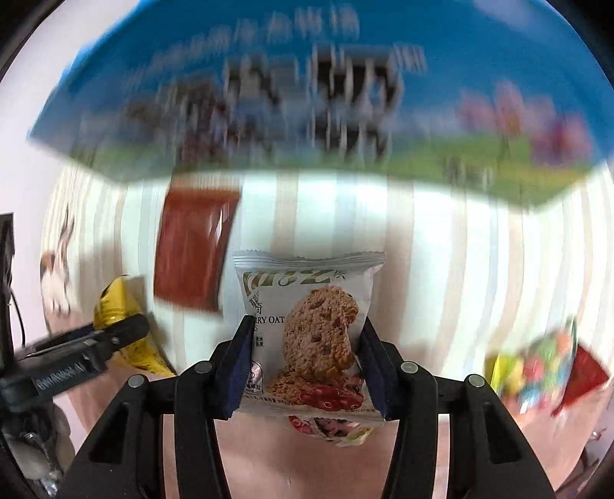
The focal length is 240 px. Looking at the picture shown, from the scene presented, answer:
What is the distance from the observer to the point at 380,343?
0.088m

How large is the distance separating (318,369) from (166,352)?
13.2 centimetres

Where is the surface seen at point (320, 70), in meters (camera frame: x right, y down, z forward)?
(0.005, -0.066, 0.063)

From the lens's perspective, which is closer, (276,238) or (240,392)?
(240,392)

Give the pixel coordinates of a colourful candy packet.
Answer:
(537,365)

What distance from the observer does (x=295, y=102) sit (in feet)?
0.273

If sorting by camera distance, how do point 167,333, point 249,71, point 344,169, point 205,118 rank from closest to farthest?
point 249,71, point 205,118, point 344,169, point 167,333

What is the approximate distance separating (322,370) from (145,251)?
15.1 cm

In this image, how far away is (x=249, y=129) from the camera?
10.5 centimetres

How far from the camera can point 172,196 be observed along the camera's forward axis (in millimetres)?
143

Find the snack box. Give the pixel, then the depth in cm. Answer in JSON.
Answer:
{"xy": [307, 96], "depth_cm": 7.8}

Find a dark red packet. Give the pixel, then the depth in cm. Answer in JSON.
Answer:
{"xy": [192, 250], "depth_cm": 13.9}

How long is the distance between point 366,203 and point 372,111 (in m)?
0.049

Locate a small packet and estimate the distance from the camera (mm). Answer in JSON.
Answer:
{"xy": [330, 428], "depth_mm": 101}

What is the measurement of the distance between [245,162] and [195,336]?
11.7 cm

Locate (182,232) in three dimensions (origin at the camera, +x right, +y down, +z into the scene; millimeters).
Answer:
(-81, -18, 140)

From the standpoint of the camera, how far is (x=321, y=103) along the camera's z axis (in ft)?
0.268

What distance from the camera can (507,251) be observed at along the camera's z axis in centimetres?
9.8

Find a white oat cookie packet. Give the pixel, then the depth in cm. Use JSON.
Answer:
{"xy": [307, 330], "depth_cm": 9.8}

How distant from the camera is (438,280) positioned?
10.8 cm

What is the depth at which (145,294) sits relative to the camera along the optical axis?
5.97 inches
